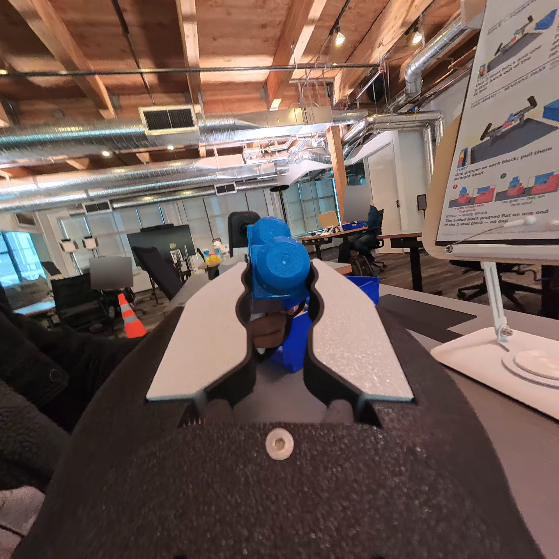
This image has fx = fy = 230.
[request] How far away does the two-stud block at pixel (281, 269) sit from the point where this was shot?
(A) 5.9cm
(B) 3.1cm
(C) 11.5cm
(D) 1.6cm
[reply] C
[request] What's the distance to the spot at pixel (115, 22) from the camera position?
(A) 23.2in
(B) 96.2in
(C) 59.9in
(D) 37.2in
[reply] B
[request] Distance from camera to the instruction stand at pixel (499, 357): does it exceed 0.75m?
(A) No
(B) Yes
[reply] A
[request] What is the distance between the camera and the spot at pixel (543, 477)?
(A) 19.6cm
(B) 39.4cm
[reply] A
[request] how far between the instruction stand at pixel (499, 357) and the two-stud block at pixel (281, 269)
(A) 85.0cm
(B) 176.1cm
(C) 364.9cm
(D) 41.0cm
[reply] D
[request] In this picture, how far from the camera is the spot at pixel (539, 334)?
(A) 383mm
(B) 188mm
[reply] A
